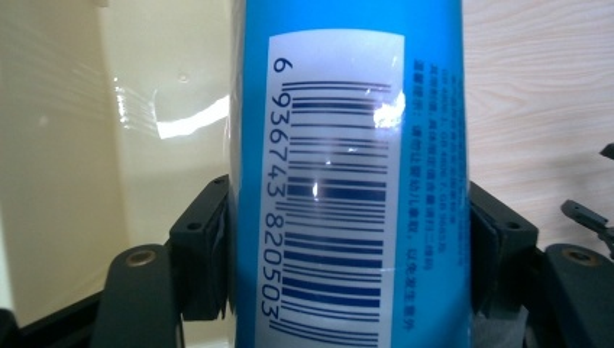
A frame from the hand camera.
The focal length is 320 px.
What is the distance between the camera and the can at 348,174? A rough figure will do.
6 centimeters.
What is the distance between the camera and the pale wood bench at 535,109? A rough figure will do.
42 centimeters.
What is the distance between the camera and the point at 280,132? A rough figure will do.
6 centimeters.
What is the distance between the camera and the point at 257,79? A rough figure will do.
6 centimeters.
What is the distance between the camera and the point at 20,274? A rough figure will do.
19 centimeters.
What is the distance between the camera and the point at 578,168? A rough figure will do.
44 centimeters.
